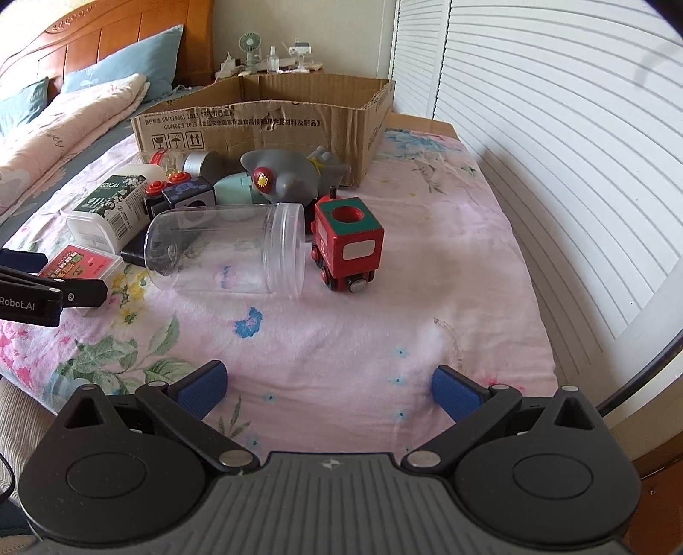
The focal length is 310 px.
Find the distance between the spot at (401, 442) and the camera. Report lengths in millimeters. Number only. 126
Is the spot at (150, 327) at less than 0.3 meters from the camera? Yes
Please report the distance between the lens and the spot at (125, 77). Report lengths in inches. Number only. 34.4
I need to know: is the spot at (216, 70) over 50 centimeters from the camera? Yes
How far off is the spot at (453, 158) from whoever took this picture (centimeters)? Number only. 34.7
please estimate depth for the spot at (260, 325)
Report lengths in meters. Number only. 0.175
